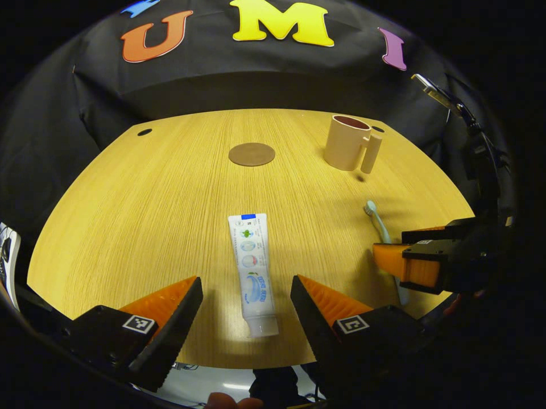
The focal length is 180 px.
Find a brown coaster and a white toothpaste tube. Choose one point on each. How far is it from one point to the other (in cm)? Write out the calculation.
Brown coaster: at (253, 154), depth ≈ 33.1 cm
White toothpaste tube: at (248, 225), depth ≈ 21.0 cm
Gap in the image plane ≈ 14.2 cm
Depth gap = 33.1 - 21.0 = 12.1 cm
Straight-line distance = √(gap in the image plane² + depth gap²) = √(14.2² + 12.1²) = 18.7 cm
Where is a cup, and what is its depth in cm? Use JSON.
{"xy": [351, 138], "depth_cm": 24.2}
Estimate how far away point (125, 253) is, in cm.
19.7
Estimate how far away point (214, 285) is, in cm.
17.7
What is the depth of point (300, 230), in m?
0.220
